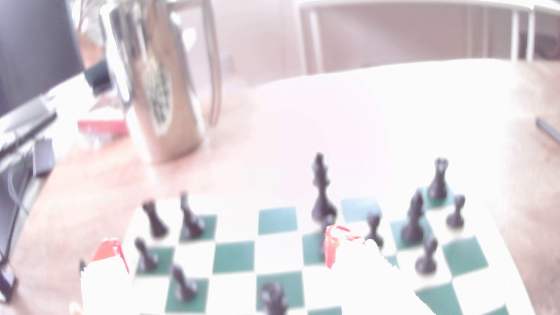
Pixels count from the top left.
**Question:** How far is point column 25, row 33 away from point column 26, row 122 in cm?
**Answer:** around 27.4 centimeters

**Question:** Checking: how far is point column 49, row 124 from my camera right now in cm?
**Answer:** around 52.3 centimeters

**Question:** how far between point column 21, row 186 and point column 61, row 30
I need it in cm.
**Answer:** around 24.4 centimeters

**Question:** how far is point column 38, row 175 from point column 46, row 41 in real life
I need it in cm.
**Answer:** around 21.3 centimeters

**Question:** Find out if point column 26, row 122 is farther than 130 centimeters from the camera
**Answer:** no

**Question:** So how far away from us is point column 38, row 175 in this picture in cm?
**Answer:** around 39.5 centimeters

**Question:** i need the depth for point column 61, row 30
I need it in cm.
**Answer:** around 39.6 centimeters

